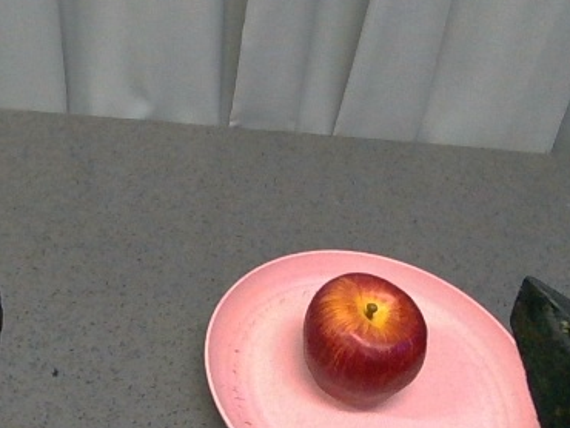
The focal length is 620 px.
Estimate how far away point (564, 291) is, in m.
0.533
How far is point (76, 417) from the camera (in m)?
0.401
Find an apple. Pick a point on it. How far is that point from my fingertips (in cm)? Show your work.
Where the fingertips would meet: at (257, 294), depth ≈ 10.2 cm
Apple: at (365, 328), depth ≈ 38.1 cm
Forward = object depth - fingertip depth = 38.1 - 10.2 = 27.9 cm
Right of the fingertips ≈ 9.6 cm
Down from the fingertips ≈ 7.2 cm
Distance = √(forward² + right² + down²) = √(27.9² + 9.6² + 7.2²) = 30.4 cm
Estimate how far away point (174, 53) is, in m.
0.704
